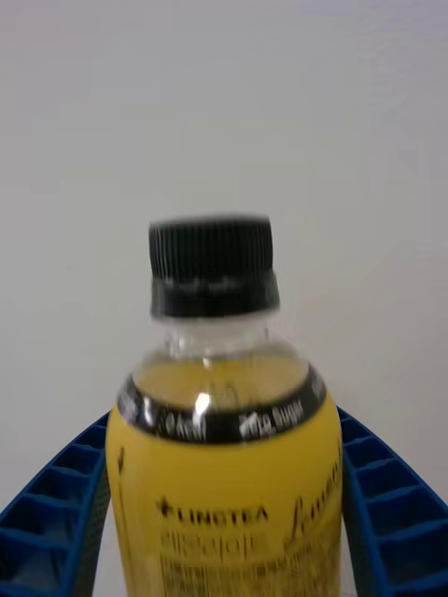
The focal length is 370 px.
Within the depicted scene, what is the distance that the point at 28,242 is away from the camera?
0.233 metres

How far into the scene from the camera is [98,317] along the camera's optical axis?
221mm

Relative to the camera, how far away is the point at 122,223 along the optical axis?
209mm

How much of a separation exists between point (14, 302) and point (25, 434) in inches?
3.71

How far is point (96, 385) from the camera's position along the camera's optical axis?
23.4 centimetres

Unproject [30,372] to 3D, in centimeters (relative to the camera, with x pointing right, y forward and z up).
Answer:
(-13.2, 24.9, -5.0)

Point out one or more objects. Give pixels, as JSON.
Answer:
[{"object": "bottle", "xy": [225, 465]}]

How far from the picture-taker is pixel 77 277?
0.222m

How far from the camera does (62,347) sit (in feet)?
0.785

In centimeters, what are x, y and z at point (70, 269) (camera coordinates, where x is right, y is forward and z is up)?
(-9.3, 22.4, 1.9)

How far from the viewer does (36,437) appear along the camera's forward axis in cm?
25.4

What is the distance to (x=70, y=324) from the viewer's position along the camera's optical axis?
0.233 m
